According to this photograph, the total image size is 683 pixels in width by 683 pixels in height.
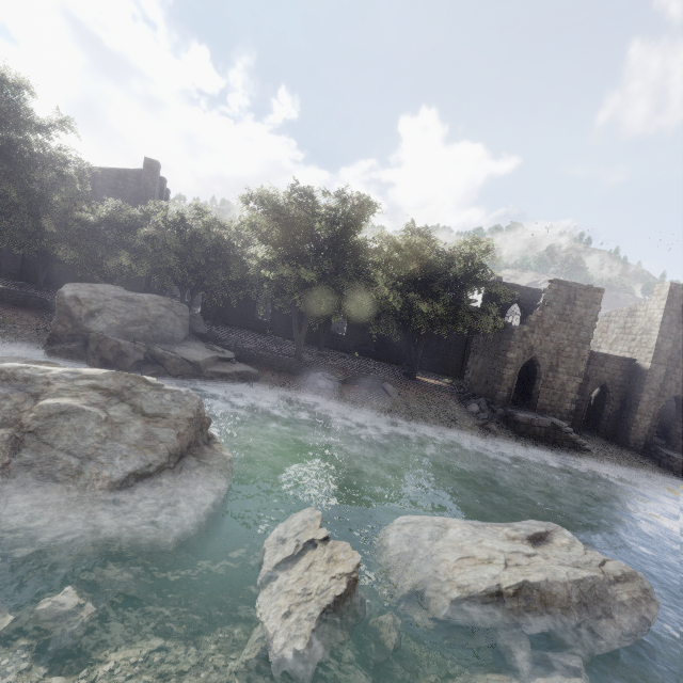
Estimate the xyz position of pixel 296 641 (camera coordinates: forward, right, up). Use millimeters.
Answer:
(5539, -736, -4873)

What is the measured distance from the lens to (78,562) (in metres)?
6.85

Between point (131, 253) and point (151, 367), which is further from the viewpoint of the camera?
point (131, 253)

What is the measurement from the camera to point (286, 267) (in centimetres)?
1942

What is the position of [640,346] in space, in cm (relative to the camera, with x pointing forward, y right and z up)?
(2639, 2313, -37)

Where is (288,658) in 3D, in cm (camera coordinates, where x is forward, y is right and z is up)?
(534, -83, -496)

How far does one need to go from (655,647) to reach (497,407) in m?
17.4

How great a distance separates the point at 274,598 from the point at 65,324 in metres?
15.3

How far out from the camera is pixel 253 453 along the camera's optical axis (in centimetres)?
1382

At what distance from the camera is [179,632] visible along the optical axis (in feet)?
20.7

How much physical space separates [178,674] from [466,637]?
18.4 feet

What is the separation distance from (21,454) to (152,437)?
8.16 feet

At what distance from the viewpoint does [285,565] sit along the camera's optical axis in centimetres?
697

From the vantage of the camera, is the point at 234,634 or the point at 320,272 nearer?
the point at 234,634

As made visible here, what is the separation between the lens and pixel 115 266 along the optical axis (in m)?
20.2

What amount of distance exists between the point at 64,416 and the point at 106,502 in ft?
7.58

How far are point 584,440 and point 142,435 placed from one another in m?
28.8

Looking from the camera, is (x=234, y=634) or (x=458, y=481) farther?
(x=458, y=481)

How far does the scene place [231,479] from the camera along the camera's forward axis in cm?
973

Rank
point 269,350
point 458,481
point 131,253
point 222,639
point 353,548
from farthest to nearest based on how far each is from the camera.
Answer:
1. point 269,350
2. point 131,253
3. point 458,481
4. point 353,548
5. point 222,639

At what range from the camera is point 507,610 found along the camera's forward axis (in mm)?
7152

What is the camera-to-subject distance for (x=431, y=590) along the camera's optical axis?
25.7ft

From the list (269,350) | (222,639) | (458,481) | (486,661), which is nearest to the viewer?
(222,639)
